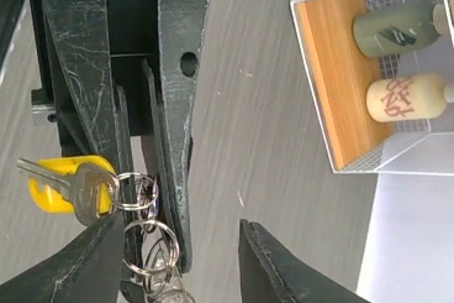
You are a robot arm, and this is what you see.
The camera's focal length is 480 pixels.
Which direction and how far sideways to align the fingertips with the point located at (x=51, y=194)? Left 5.2 cm.
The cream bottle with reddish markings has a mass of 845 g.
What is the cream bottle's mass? 845 g
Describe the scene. A silvery key and a yellow tag or key hang from metal rings on a scuffed black gripper mechanism, above a grey, streaked surface. Two dark gripper fingertips show at the bottom. At the upper right, a white wire basket with a wooden panel holds two bottles, one grey-green and one cream with reddish markings.
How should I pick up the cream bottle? Grip it gently around its body and lift it clear of the basket's wire sides.
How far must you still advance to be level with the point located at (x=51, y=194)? 3.4 cm.
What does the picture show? A wrist-camera view of a black gripper with keys on metal rings in front of it, beside a wire basket holding two bottles.
